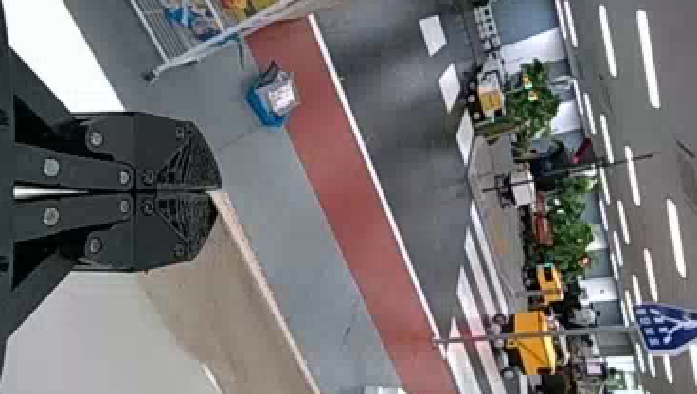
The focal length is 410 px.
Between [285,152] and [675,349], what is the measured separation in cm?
272.3

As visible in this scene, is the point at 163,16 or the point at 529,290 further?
the point at 529,290

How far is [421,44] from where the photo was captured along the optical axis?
19.115ft

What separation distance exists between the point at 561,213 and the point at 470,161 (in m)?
3.832

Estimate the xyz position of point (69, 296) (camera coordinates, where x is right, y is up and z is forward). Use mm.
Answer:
(-262, -93, 389)

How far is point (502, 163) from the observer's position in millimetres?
8988

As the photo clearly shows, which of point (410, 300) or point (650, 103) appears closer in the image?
point (410, 300)

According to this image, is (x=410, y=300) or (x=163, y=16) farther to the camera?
(x=410, y=300)

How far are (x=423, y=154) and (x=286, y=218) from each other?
2816 mm

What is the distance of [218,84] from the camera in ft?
6.190

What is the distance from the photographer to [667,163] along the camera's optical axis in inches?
209.99

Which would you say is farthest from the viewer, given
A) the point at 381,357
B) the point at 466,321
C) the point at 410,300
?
the point at 466,321

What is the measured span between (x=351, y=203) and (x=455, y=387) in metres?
2.239

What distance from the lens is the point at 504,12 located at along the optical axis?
10.846 m

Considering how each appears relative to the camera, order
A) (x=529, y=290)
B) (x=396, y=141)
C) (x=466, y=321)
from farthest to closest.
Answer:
(x=529, y=290) > (x=466, y=321) > (x=396, y=141)

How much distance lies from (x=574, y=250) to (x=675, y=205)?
3896 millimetres

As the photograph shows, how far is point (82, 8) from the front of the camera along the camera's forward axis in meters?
1.368

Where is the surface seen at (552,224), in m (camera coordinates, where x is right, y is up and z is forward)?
(4.772, -0.643, 9.468)

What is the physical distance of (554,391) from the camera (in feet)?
25.643

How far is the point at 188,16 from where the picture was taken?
4.977 feet

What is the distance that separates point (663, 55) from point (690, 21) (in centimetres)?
96.9

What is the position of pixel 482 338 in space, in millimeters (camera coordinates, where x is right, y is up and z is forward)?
(1139, -1203, 3473)

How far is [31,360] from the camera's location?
1.162 feet
